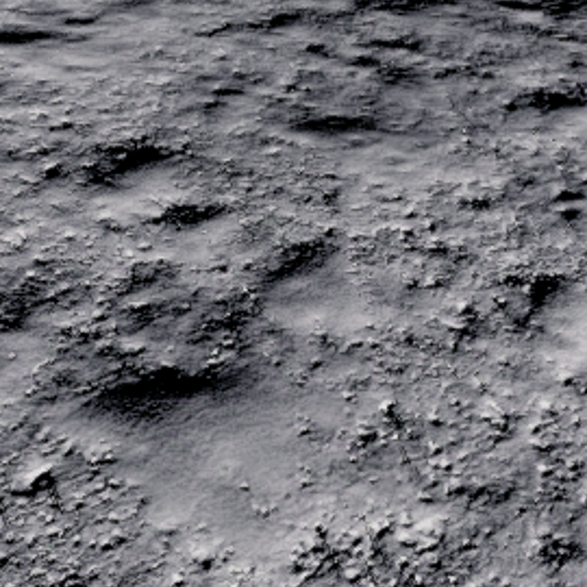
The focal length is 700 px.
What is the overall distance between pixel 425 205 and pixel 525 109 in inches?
115

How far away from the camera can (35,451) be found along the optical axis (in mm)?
4738

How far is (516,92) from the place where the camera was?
9.19m

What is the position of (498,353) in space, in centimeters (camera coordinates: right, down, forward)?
(164, 42, 576)

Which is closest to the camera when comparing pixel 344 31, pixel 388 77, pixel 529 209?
pixel 529 209

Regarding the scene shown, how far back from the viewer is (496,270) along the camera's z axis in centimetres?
648

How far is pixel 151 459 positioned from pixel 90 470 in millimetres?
378

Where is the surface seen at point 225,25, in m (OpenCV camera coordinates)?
(-0.97, -3.83, 9.34)

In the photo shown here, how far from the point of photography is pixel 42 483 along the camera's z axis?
4.60 meters

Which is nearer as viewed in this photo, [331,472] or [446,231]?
[331,472]

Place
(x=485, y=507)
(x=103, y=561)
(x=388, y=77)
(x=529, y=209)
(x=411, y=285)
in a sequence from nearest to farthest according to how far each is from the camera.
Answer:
(x=103, y=561) < (x=485, y=507) < (x=411, y=285) < (x=529, y=209) < (x=388, y=77)

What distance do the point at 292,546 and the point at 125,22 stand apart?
740 cm

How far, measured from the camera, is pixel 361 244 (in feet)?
21.3

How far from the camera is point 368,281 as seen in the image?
6157 millimetres

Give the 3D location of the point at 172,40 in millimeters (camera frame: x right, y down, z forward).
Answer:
(-1633, -3448, 8944)

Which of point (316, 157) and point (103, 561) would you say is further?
point (316, 157)

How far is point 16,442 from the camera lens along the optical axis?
476 centimetres

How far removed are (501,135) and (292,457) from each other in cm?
519

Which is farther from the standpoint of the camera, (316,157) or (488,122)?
(488,122)

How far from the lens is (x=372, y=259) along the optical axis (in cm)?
637

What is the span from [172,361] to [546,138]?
5627 mm

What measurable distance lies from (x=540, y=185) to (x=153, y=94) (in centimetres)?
454

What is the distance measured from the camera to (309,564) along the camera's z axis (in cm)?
447
